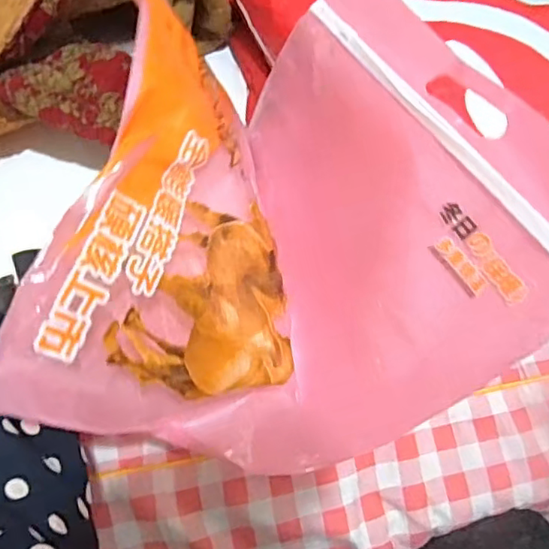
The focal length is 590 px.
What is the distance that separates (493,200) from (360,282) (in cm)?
9.5

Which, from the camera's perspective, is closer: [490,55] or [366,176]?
[366,176]

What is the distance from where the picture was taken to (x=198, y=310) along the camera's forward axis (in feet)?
0.989

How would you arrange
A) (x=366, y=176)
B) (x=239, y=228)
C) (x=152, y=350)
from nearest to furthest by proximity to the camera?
1. (x=152, y=350)
2. (x=239, y=228)
3. (x=366, y=176)

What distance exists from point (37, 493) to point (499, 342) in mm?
230

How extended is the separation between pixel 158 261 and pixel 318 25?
0.248 m

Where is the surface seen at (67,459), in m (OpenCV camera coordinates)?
(-0.095, 0.084, 0.286)

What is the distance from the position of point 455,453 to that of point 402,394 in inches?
3.21

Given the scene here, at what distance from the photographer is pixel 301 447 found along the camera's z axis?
1.141 ft

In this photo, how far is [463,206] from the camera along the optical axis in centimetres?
34.1

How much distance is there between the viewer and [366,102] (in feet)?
1.290

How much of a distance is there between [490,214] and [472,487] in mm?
178

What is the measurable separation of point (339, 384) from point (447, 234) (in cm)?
11.0

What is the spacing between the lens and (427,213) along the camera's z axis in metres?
0.353

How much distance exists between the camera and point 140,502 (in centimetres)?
36.6

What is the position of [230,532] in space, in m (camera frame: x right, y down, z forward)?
(-0.026, 0.153, 0.374)

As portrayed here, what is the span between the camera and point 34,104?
40.7 cm

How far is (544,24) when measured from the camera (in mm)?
449

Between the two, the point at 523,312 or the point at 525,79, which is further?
the point at 525,79

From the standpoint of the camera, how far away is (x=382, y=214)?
37.2cm

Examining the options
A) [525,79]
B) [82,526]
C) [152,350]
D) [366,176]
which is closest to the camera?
[82,526]

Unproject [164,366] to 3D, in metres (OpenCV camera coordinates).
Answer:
(-0.053, 0.043, 0.293)

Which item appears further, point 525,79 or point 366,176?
point 525,79
